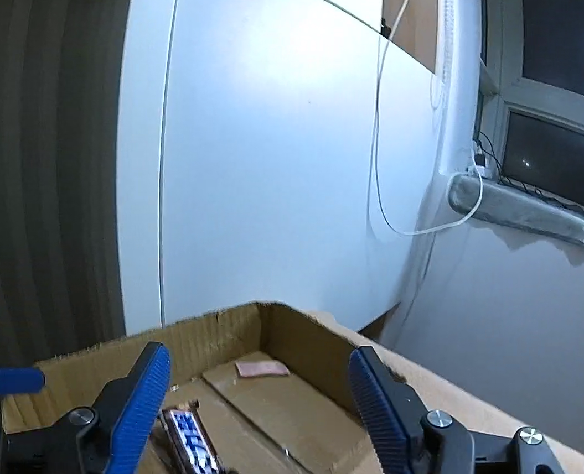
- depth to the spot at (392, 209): 59.6 cm
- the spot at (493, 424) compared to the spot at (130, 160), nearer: the spot at (130, 160)
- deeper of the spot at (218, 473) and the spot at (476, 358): the spot at (476, 358)
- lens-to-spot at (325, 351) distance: 29.3 cm
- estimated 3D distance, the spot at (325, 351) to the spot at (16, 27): 43.6 cm
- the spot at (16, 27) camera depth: 20.0 cm
